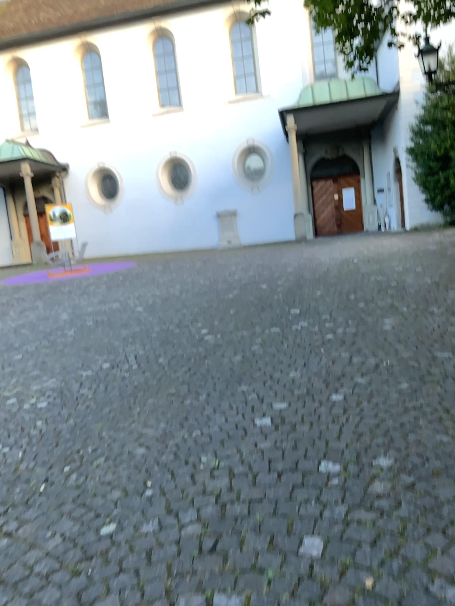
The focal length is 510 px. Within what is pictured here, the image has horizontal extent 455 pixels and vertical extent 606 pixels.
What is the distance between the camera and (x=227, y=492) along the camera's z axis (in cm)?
239

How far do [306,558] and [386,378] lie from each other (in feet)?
6.29

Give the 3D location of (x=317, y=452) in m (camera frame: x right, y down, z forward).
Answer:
(0.48, 0.81, 2.65)

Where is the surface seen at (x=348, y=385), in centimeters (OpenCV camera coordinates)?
(85, 63, 355)

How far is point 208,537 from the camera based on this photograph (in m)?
2.07

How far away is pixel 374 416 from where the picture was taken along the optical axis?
2.97 meters

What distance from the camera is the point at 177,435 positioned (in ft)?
10.2

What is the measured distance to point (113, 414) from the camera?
3605 millimetres

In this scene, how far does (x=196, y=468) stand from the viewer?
8.73 ft

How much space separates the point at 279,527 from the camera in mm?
2068

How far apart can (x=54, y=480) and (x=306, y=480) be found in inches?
53.2

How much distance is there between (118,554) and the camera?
2039 millimetres

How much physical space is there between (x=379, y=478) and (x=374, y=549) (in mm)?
493

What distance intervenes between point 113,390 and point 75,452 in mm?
1093

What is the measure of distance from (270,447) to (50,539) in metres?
1.19

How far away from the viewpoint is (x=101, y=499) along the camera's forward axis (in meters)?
2.48

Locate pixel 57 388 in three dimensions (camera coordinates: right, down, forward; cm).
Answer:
(-146, 79, 437)
